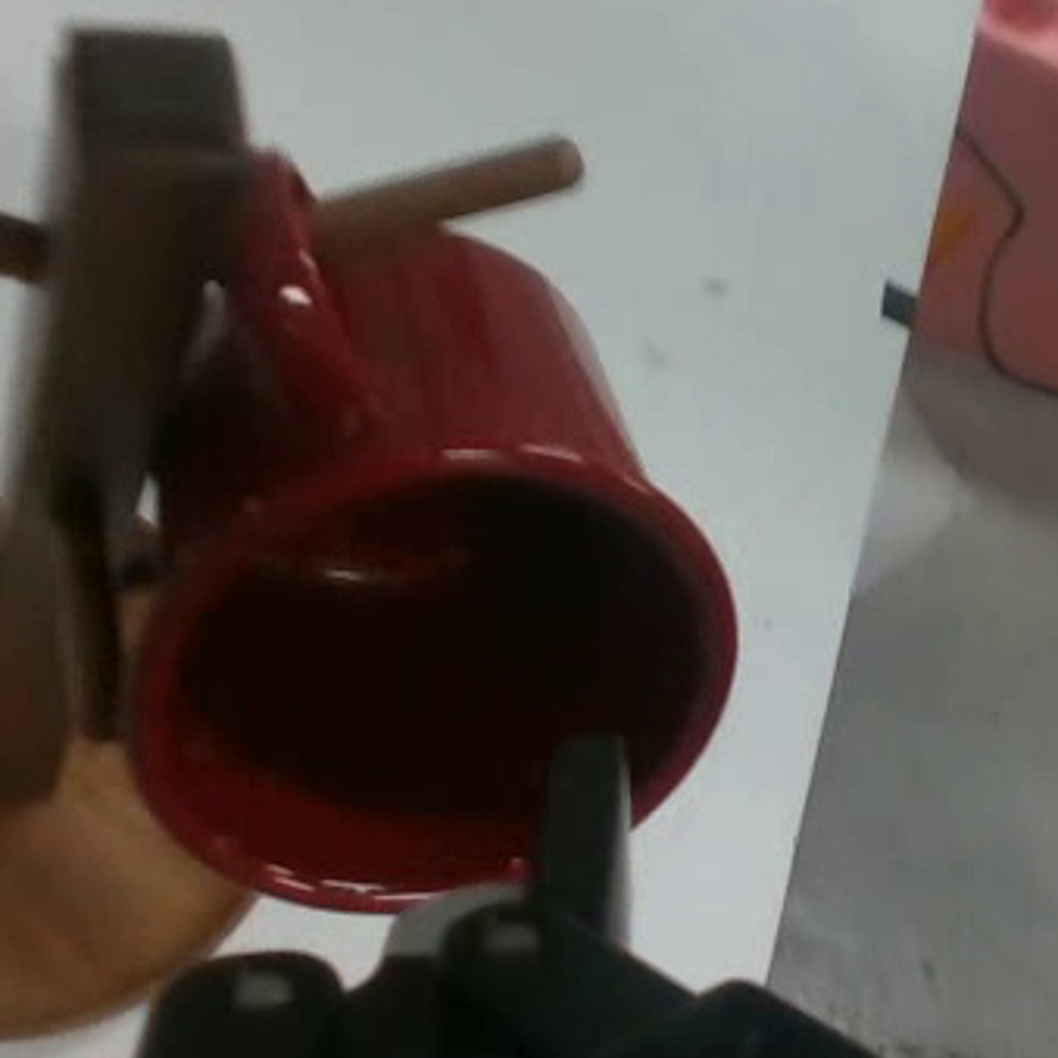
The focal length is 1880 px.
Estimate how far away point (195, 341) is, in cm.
30.6
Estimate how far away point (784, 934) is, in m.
1.152
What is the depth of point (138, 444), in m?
0.329
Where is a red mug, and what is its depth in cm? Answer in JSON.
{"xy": [432, 575], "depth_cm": 40.3}
